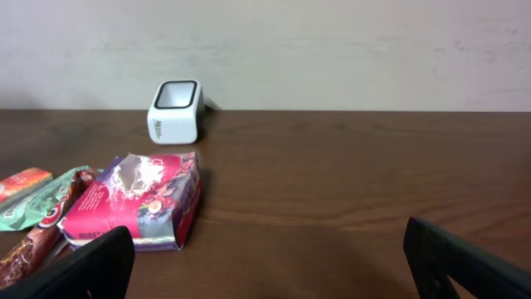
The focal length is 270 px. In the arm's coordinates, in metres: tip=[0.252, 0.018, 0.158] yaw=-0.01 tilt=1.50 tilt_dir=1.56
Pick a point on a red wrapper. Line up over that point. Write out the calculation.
Red wrapper: pixel (21, 262)
Spot straight below the gripper: below the image
Error right in the image ≈ -0.244 m
Error up in the image ≈ 0.108 m
Image right, in the arm's axes = (cos(yaw), sin(yaw)) = (cos(-0.01), sin(-0.01)) = (1.000, -0.010)
Image up, in the arm's axes = (-sin(yaw), cos(yaw)) = (0.010, 1.000)
Move = error right * image right + error up * image up = -0.244 * (1.000, -0.010) + 0.108 * (0.010, 1.000) = (-0.243, 0.110) m
Target = tip + move = (0.252, 0.018) + (-0.243, 0.110) = (0.009, 0.128) m
Length of the move = sqrt((-0.243)^2 + 0.110^2) = 0.267 m
Lined up before the move (within 0.02 m)? 0.267 >= 0.02, so no
